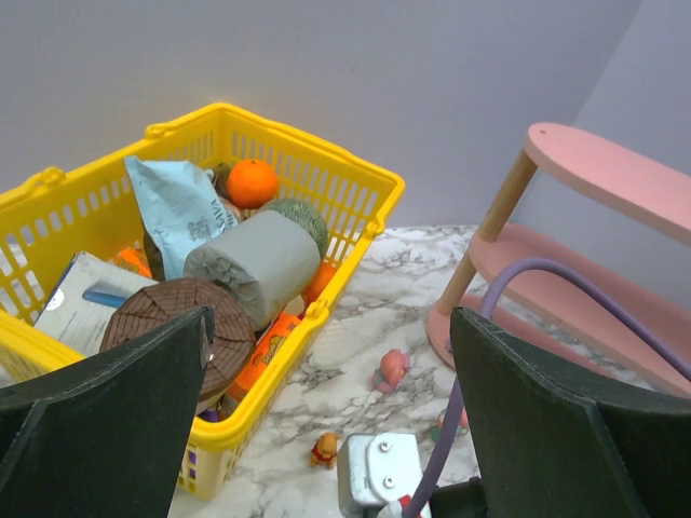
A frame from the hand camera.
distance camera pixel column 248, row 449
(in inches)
about 20 inches
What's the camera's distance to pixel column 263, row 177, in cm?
about 62 centimetres
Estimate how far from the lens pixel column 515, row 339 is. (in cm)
about 11 centimetres
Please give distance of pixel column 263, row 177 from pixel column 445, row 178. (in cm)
about 44 centimetres
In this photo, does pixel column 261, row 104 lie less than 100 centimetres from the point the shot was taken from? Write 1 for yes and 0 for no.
1
